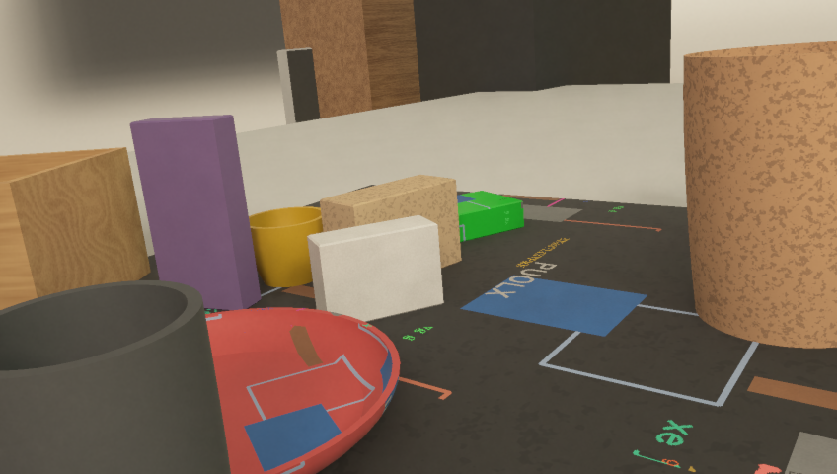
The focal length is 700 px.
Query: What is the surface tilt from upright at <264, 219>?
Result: 4 deg
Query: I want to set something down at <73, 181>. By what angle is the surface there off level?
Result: 90 deg
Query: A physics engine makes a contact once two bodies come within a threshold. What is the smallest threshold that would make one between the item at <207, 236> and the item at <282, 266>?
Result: 1 centimeter
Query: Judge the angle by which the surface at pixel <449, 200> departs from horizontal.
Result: 90 deg
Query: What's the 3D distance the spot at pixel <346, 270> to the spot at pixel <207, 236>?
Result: 8 centimeters
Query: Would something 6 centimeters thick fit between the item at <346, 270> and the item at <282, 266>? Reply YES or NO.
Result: NO
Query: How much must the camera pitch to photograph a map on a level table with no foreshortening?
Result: 74 deg
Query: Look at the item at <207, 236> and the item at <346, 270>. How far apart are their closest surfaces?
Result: 4 centimeters
